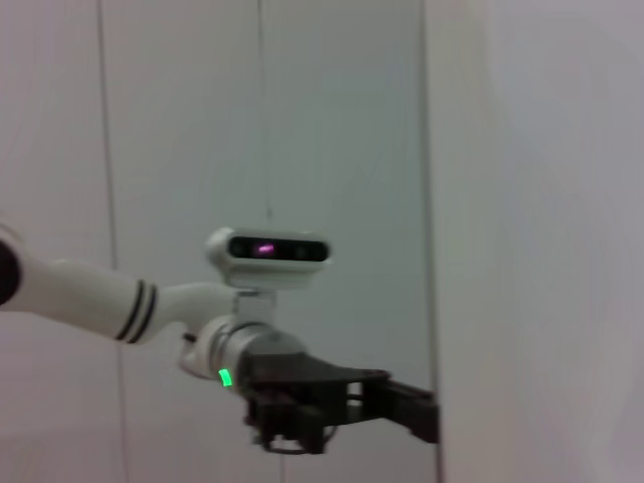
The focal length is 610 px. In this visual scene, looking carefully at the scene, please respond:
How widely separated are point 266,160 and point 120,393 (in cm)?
61.2

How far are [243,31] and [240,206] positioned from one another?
0.354 meters

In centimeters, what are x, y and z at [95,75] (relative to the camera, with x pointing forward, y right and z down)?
(122.8, -46.7, -33.6)

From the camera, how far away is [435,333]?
127.3 centimetres

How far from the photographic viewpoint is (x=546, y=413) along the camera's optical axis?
83.7 centimetres

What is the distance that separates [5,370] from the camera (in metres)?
1.332

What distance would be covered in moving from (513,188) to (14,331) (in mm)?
1076

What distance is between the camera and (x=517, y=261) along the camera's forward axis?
89.4cm

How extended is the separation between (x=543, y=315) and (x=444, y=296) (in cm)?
37.4

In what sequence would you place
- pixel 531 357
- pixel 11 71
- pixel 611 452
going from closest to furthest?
1. pixel 611 452
2. pixel 531 357
3. pixel 11 71

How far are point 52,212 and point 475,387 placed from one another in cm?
89.0

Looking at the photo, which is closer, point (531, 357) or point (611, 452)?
point (611, 452)

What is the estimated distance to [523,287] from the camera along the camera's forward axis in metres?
0.882

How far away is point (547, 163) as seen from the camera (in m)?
0.788

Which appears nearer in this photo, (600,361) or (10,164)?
(600,361)

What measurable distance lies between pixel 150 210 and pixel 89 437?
1.753 ft

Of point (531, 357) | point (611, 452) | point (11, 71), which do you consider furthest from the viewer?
point (11, 71)

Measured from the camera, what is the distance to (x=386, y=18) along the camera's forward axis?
1.254 metres

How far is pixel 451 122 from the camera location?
1098 mm

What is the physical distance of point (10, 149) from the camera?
122.7 cm

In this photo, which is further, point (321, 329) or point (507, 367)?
point (321, 329)

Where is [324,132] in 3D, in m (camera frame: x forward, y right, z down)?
(1.263, -0.009, -0.232)

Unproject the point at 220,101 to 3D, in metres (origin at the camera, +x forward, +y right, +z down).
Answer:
(1.247, -0.221, -0.292)
